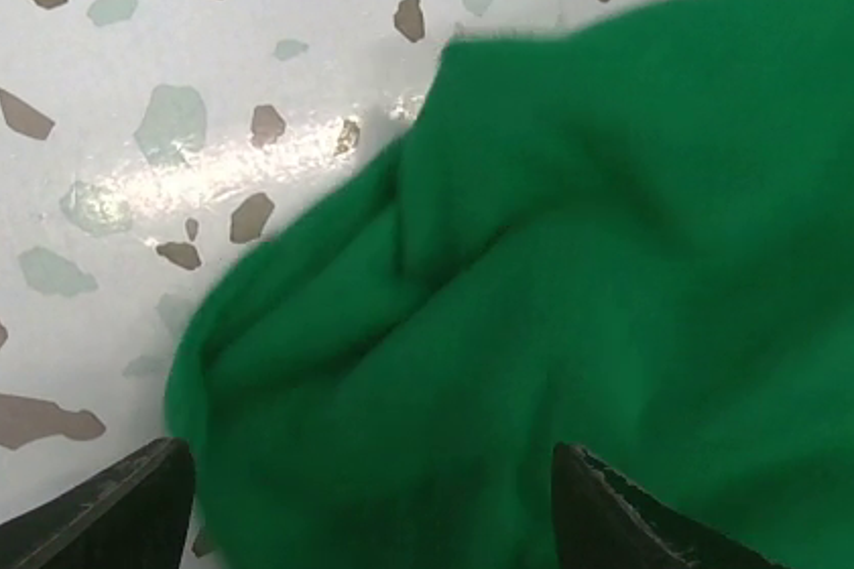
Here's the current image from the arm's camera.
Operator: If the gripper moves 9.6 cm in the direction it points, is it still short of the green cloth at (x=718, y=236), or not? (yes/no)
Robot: no
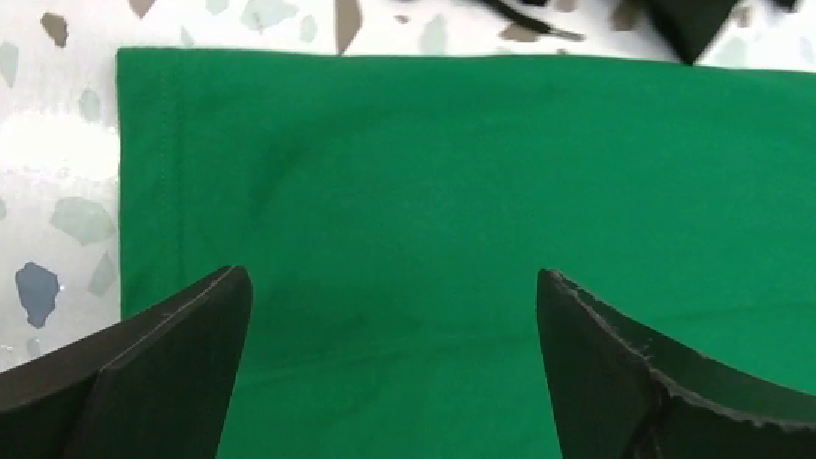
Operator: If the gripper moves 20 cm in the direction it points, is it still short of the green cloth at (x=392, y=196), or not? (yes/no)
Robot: no
